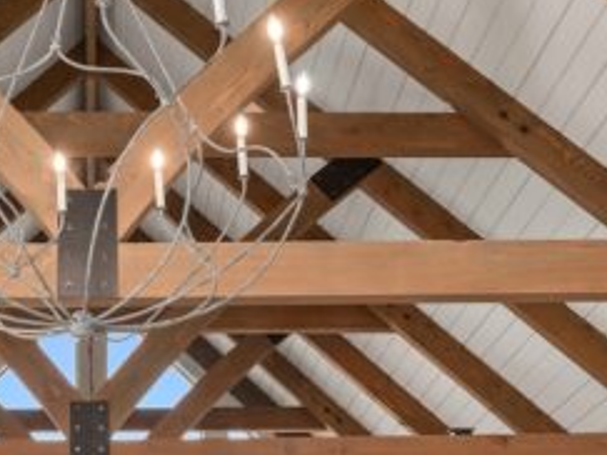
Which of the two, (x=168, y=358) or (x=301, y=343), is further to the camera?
(x=301, y=343)

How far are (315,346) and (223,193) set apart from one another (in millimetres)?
1380

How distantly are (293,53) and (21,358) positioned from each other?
9.67 ft

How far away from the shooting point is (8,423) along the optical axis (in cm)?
820

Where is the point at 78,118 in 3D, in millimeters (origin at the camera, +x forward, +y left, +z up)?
(5458, 1038, 502)

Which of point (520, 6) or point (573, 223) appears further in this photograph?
point (573, 223)

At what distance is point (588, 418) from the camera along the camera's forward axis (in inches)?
294

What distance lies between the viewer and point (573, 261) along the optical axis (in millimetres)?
4040

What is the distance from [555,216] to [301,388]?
4066 millimetres

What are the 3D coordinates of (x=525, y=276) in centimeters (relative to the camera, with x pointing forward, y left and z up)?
(398, -69, -15)

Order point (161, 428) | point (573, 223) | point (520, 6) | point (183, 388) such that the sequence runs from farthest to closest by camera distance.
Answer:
point (183, 388)
point (161, 428)
point (573, 223)
point (520, 6)

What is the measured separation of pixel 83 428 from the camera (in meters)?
6.11

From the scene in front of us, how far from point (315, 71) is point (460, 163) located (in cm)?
90

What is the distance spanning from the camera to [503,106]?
5.45 m

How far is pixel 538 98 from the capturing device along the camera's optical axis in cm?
534

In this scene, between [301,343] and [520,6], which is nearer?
[520,6]

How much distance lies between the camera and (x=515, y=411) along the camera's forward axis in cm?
746

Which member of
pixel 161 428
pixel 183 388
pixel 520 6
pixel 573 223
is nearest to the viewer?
pixel 520 6

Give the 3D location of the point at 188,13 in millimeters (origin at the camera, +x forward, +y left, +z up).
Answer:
(6619, 637, 1192)

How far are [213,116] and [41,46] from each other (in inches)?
138

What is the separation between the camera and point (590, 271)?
4.03m

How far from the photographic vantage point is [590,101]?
513cm

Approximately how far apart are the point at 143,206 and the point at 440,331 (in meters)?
3.93
